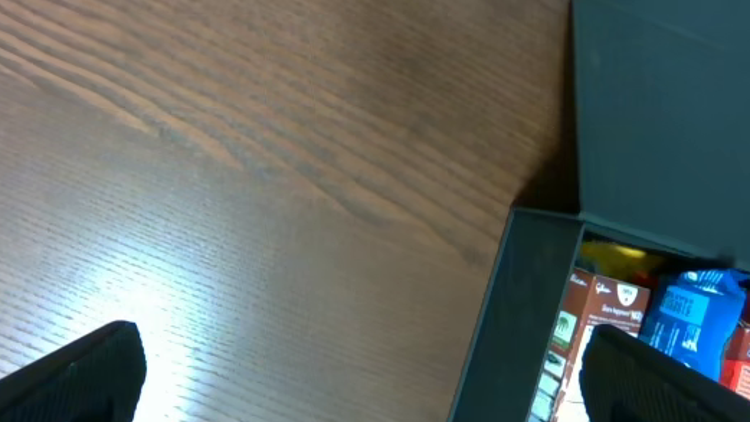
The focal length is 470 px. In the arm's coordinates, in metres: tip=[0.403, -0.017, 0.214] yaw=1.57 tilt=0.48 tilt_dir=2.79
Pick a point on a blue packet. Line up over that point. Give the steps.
Blue packet: at (696, 311)
Going straight down, the gripper lands at: (298, 228)
Offset right in the picture ≈ 0.223 m
Offset up in the picture ≈ -0.041 m
Picture right, in the arm's axes = (cos(yaw), sin(yaw)) = (cos(1.57), sin(1.57)) = (0.001, 1.000)
Picture up, in the arm's axes = (-sin(yaw), cos(yaw)) = (-1.000, 0.001)
Move = offset right × picture right + offset up × picture up = 0.223 × (0.001, 1.000) + (-0.041) × (-1.000, 0.001) = (0.041, 0.223) m
New position = tip + move = (0.403, -0.017) + (0.041, 0.223) = (0.444, 0.206) m
Length of the move = √(0.041² + 0.223²) = 0.227 m
Lined up before the move (within 0.02 m)? 0.227 ≥ 0.02, so no
